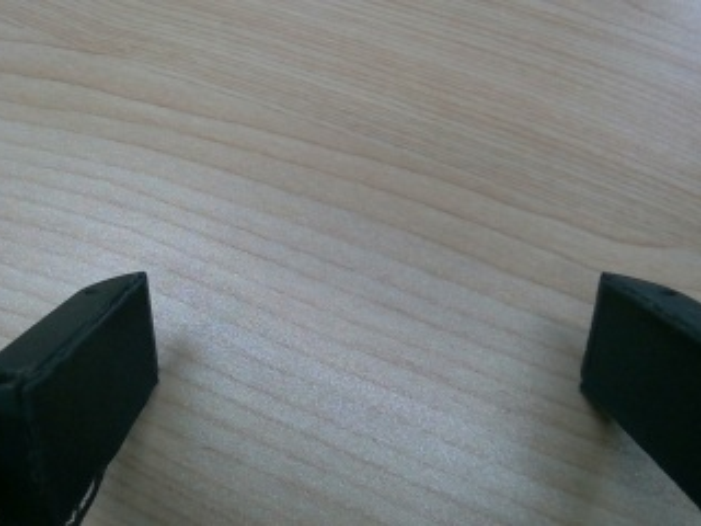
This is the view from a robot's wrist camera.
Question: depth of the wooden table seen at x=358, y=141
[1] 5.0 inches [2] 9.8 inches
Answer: 1

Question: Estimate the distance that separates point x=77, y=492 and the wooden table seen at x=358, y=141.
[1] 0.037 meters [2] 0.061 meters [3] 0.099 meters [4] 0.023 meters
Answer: 3

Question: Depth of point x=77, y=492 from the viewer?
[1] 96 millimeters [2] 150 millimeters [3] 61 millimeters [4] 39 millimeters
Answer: 3

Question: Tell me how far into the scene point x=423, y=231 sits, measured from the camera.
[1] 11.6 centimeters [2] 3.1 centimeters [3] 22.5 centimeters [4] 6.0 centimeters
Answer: 1

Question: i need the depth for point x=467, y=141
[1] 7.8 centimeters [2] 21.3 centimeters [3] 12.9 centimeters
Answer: 3

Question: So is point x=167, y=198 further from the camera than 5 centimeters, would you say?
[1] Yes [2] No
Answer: 1

